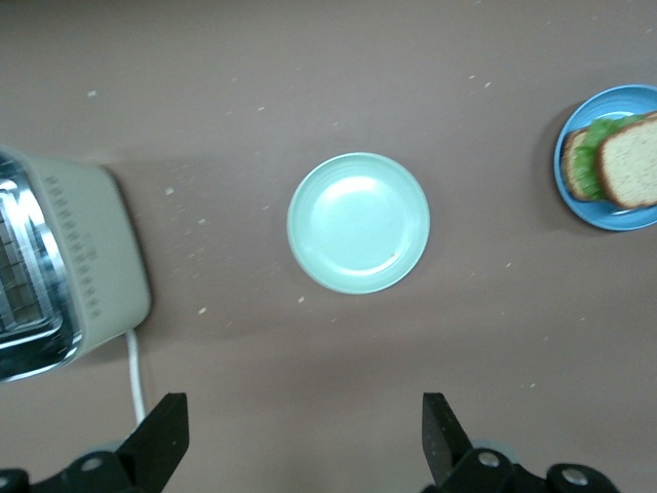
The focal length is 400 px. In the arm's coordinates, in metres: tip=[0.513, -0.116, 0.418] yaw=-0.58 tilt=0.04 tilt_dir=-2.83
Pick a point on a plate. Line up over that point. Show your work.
Plate: pixel (359, 210)
Going straight down, the gripper lands at: (333, 257)
Offset right in the picture ~ 0.040 m
Offset up in the picture ~ 0.069 m
Picture right, in the arm's axes = (cos(yaw), sin(yaw)) = (cos(-0.58), sin(-0.58)) = (0.836, -0.548)
Picture up, in the arm's axes = (-sin(yaw), cos(yaw)) = (0.548, 0.836)
Move = offset right * picture right + offset up * picture up = 0.040 * (0.836, -0.548) + 0.069 * (0.548, 0.836) = (0.071, 0.036) m
Target = tip + move = (0.513, -0.116) + (0.071, 0.036) = (0.584, -0.080) m
Distance to move = sqrt(0.071**2 + 0.036**2) = 0.080 m
Lined up to begin with (within 0.02 m)? 0.080 >= 0.02, so no
